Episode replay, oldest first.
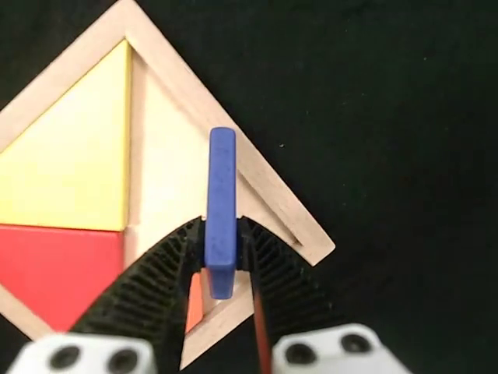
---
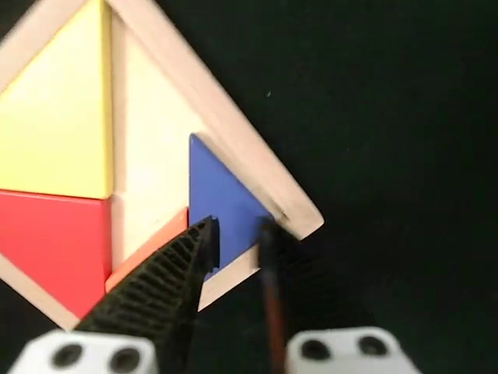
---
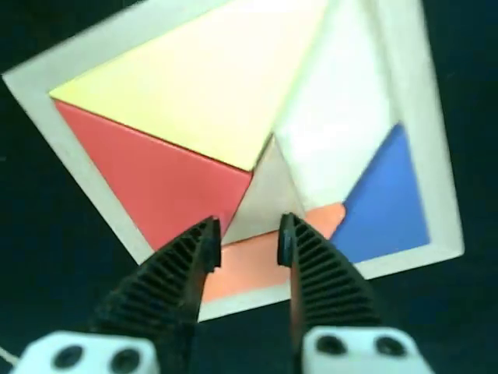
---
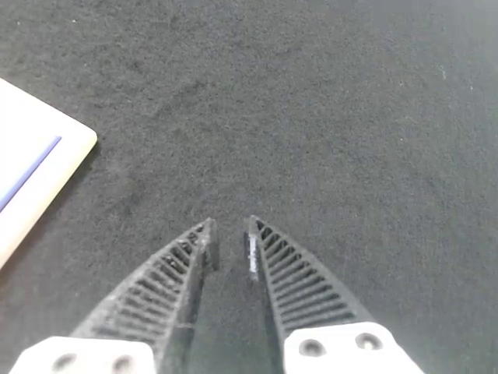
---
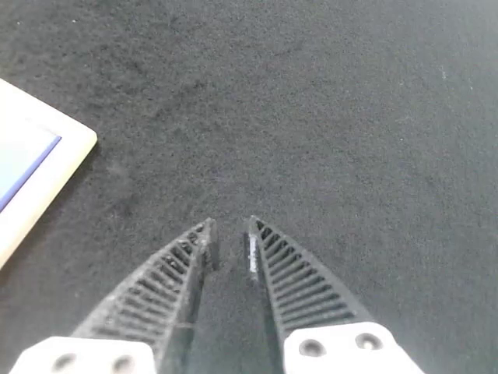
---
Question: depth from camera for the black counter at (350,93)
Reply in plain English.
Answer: Roughly 234 mm from the viewpoint.

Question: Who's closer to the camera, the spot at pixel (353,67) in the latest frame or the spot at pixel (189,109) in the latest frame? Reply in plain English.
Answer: The spot at pixel (189,109) in the latest frame is nearer.

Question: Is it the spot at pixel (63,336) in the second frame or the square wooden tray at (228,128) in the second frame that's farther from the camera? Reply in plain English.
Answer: the square wooden tray at (228,128) in the second frame

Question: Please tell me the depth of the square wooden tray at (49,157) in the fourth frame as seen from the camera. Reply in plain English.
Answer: Depth: 153 mm.

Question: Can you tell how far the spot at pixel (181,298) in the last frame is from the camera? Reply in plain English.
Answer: Estimated at 90 mm.

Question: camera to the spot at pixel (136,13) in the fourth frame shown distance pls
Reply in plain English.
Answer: Its depth is about 203 mm.

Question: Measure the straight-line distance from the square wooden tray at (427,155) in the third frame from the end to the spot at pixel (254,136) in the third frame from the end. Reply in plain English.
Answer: Roughly 60 mm.

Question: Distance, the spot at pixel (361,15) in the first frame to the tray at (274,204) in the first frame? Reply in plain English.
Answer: About 82 mm apart.

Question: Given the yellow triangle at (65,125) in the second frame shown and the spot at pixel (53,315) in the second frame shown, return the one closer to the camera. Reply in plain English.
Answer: The yellow triangle at (65,125) in the second frame shown is in front.

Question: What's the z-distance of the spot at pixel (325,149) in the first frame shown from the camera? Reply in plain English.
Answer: Depth: 148 mm.

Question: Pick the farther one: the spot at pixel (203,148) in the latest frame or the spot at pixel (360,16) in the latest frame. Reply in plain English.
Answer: The spot at pixel (360,16) in the latest frame sits farther back.

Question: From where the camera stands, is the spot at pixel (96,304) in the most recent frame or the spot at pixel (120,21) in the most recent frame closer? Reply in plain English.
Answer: The spot at pixel (96,304) in the most recent frame is the nearer one.

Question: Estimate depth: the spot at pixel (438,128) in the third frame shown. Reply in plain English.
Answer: Its depth is about 119 mm.

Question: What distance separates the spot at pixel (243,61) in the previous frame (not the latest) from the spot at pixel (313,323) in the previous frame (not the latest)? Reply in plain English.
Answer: It comes to 168 mm.

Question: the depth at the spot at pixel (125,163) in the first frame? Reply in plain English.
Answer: Roughly 143 mm from the viewpoint.

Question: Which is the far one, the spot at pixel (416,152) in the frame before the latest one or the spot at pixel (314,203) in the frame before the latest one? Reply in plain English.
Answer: The spot at pixel (416,152) in the frame before the latest one, I'd say.

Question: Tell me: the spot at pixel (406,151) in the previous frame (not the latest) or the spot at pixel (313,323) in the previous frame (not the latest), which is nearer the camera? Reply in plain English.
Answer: I'd say the spot at pixel (313,323) in the previous frame (not the latest).

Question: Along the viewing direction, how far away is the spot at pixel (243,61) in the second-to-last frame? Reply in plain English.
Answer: It's roughly 215 mm from the lens.

